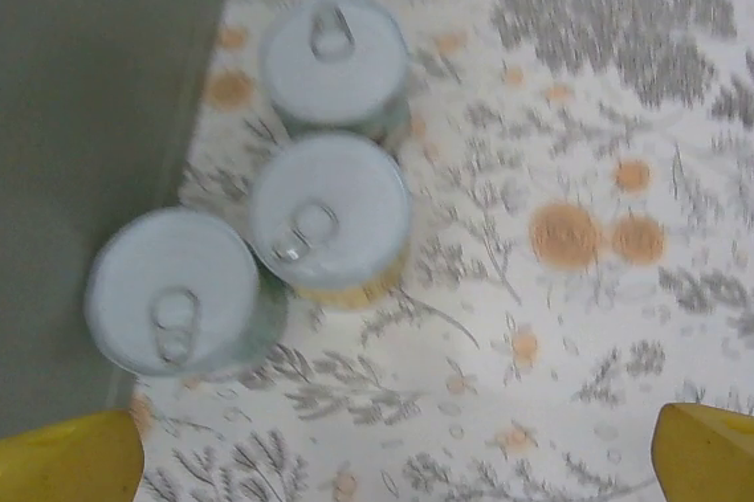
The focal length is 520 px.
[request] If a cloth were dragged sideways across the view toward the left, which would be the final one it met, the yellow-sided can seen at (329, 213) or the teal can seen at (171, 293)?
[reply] the teal can
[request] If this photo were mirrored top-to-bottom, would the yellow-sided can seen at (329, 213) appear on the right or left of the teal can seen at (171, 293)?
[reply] right
